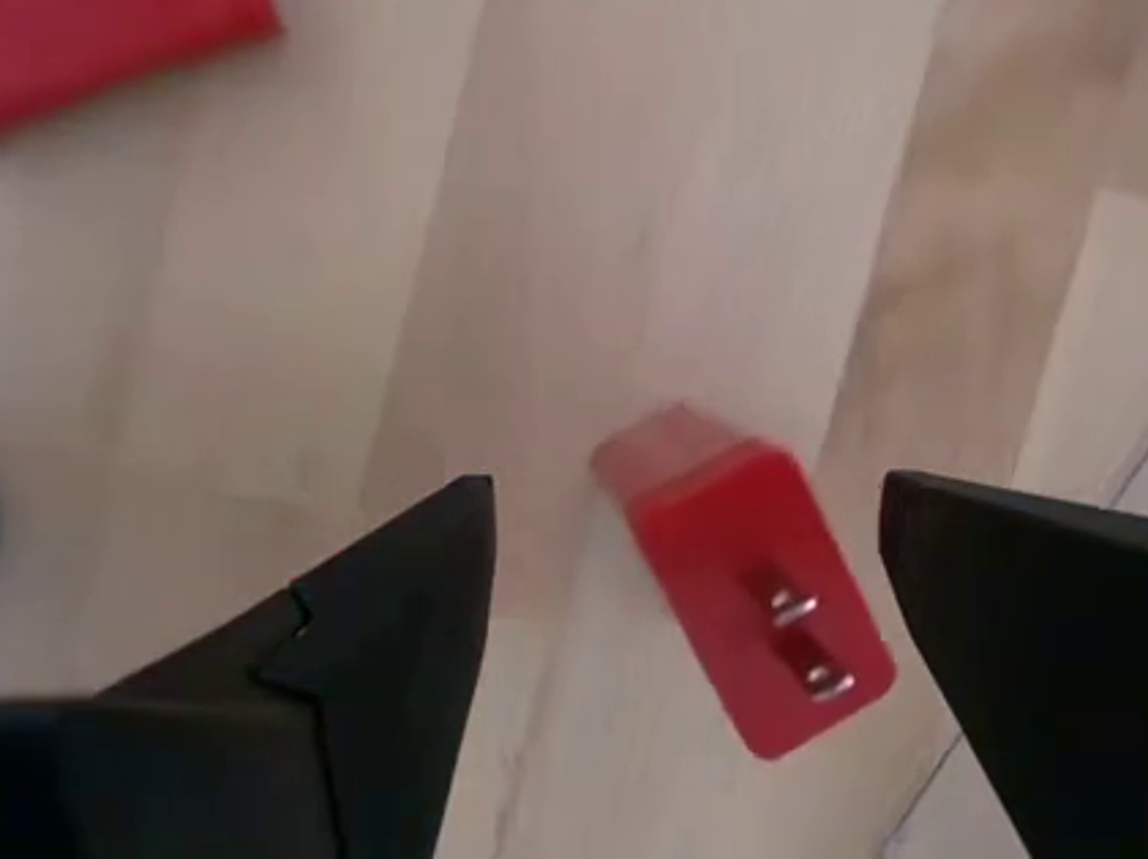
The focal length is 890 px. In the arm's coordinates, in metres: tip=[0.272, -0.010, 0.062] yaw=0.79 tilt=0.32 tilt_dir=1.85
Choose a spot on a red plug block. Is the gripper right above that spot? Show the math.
Red plug block: at (734, 571)
Where the gripper would land: (654, 474)
Offset right in the picture: about 0.011 m
Offset up in the picture: about -0.013 m
Picture right, in the arm's axes = (cos(yaw), sin(yaw)) = (cos(0.79), sin(0.79)) = (0.704, 0.710)
Picture up, in the arm's axes = (-sin(yaw), cos(yaw)) = (-0.710, 0.704)
Move = offset right * picture right + offset up * picture up = 0.011 * (0.704, 0.710) + (-0.013) * (-0.710, 0.704) = (0.017, -0.001) m
Target = tip + move = (0.272, -0.010) + (0.017, -0.001) = (0.289, -0.011) m
Length of the move = sqrt(0.017^2 + (-0.001)^2) = 0.017 m
Lined up (within 0.02 m)? 0.017 < 0.02, so yes
